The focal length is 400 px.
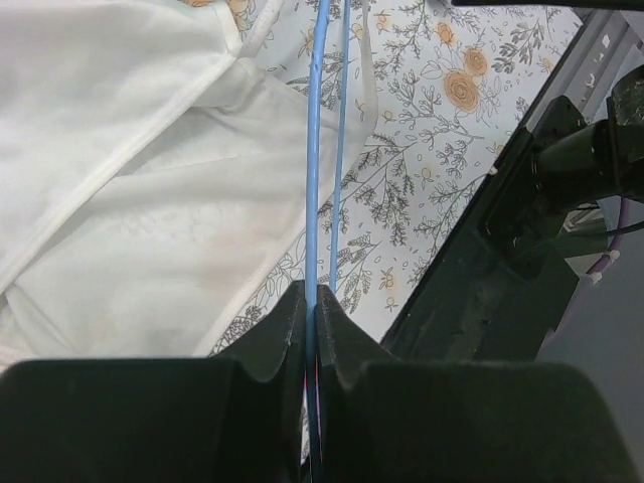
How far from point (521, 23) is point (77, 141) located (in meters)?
0.430

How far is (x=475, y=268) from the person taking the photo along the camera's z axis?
0.317 metres

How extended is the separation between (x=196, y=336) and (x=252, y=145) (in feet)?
0.409

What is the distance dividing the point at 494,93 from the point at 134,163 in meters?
0.320

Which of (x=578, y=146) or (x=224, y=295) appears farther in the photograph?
(x=578, y=146)

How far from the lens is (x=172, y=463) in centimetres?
2.8

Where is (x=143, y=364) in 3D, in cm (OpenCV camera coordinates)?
(-1.5, 1.0, 3.3)

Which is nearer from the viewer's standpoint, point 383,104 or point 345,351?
point 345,351

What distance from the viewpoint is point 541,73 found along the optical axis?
40.1 cm

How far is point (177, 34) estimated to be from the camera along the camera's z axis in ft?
0.655

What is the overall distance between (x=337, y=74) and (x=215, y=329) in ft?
0.671

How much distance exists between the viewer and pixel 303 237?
259 mm

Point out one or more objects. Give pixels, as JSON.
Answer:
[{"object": "light-blue hanger", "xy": [310, 151]}]

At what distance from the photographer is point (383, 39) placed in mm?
322

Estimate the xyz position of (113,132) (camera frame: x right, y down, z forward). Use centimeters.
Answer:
(-11.6, -6.5, 22.6)

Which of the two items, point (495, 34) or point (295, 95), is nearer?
point (295, 95)

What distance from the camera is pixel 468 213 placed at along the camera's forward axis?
1.070 feet

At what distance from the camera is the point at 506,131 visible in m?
0.362
